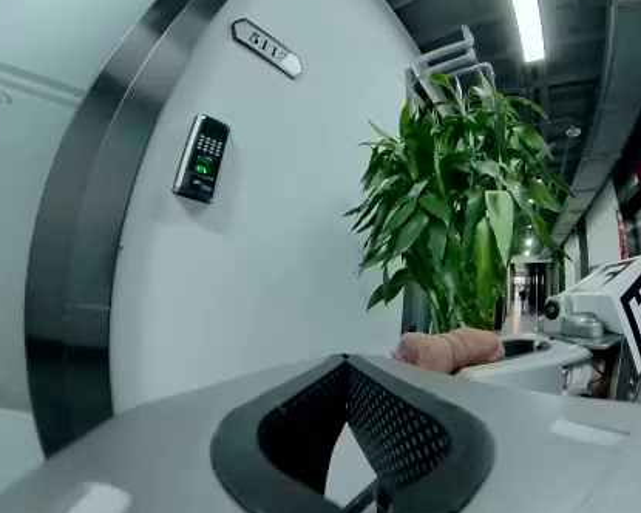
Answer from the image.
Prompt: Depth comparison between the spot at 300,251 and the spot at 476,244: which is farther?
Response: The spot at 300,251

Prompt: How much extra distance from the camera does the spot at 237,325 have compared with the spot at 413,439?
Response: 46.9 centimetres

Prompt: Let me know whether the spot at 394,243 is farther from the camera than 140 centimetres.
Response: No

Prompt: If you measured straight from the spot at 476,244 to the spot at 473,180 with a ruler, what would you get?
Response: 22.9 centimetres

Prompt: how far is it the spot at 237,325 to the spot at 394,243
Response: 42.5 centimetres

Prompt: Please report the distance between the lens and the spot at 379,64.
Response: 107.9 centimetres

